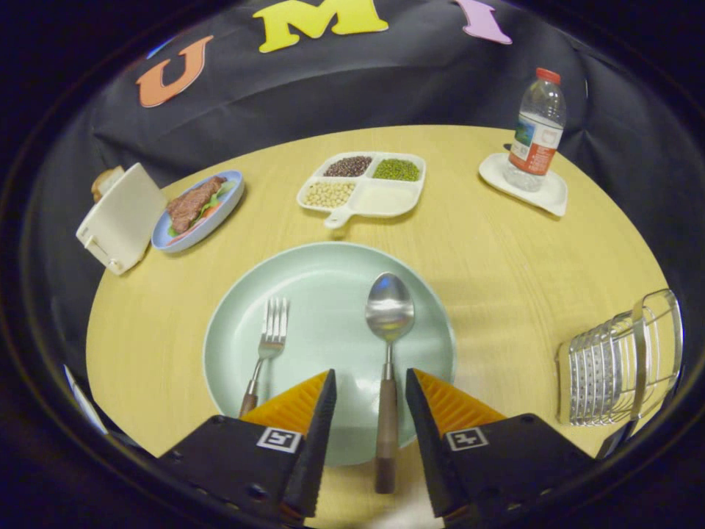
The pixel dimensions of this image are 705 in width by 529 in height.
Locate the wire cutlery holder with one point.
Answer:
[618, 364]

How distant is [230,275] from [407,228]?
0.711ft

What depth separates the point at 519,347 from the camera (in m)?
0.150

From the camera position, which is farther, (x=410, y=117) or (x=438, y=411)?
(x=410, y=117)

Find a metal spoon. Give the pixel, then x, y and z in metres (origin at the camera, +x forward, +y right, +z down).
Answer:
[388,323], at (0.175, 0.027, 0.052)

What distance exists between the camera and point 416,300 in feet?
0.603

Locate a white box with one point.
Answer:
(118, 217)

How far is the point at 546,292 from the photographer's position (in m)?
0.173

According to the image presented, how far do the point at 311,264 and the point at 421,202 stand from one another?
6.46 inches

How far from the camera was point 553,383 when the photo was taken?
0.384 ft

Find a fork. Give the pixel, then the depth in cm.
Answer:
(269,342), 19.0 cm

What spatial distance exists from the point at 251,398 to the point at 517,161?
427 millimetres

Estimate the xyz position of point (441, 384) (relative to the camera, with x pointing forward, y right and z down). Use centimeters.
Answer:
(11.1, 4.9, 7.8)

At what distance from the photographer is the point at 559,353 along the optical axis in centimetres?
12.5

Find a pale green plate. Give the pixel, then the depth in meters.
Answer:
[313,294], 0.214 meters

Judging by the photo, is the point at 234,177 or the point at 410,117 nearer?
the point at 234,177

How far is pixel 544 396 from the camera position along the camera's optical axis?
0.113 m

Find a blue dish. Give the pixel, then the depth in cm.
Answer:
(221, 213), 31.0 cm

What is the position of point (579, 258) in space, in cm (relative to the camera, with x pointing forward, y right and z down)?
(18.4, 27.1, -1.2)

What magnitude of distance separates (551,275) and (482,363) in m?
0.136

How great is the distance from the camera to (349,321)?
0.193 meters

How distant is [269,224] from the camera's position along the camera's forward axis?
0.304 m
